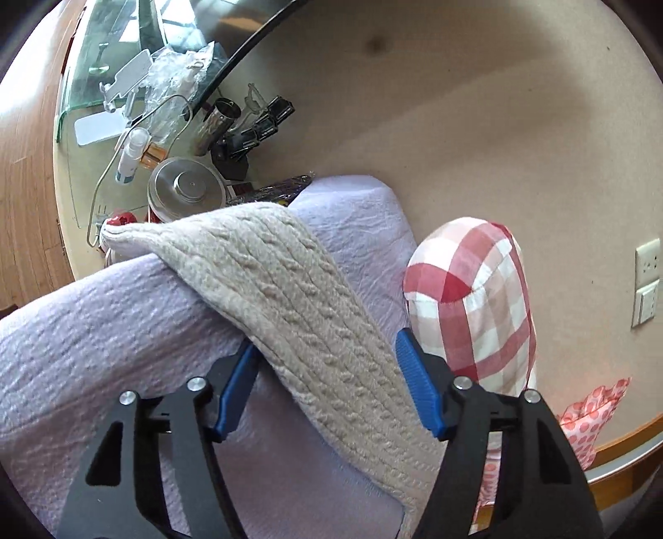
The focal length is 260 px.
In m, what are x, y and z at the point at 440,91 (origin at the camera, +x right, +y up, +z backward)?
(0.181, 0.293, -0.299)

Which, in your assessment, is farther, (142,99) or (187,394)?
(142,99)

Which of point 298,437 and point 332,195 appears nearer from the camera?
point 298,437

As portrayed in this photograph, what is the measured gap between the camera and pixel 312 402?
0.406 ft

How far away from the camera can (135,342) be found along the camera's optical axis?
0.235ft

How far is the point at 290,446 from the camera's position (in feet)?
0.36

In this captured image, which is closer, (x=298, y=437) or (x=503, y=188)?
(x=298, y=437)

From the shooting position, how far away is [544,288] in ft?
1.10

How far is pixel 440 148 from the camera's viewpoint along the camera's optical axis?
33.6 cm

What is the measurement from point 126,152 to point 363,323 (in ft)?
1.22

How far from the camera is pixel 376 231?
0.26 m

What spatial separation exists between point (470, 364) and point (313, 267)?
204 mm

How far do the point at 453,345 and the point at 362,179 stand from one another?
0.905 feet

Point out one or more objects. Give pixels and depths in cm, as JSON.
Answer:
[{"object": "sweater sleeve", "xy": [290, 299], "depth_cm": 13.3}, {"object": "checked bolster", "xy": [477, 299], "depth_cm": 21.2}, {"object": "cluttered side table", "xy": [137, 137], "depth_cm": 24.2}]

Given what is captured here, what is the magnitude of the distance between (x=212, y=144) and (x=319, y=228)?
379 mm

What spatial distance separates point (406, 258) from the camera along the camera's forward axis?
30.3cm

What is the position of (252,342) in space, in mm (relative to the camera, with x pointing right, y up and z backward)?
(-33, -31, -107)

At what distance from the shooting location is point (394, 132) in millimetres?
359
